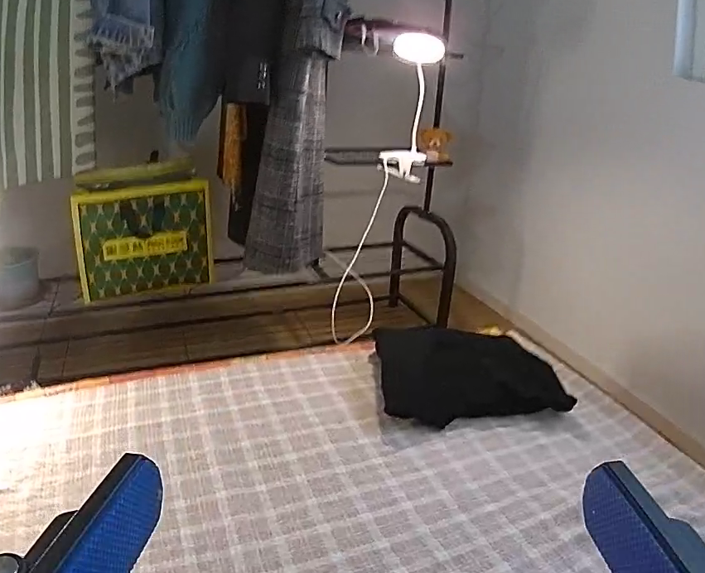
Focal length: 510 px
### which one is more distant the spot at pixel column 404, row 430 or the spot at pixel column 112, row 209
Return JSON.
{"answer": "spot at pixel column 112, row 209"}

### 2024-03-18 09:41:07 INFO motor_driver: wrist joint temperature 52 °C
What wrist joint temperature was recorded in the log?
52 °C

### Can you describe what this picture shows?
A dark bundle of cloth lies on a pale checked cover, with hanging clothes, a green and yellow bag and a lit clip-on lamp behind it, and two blue gripper fingers at the bottom edge.

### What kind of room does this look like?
A bedroom

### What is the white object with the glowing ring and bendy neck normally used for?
It is used to give light.

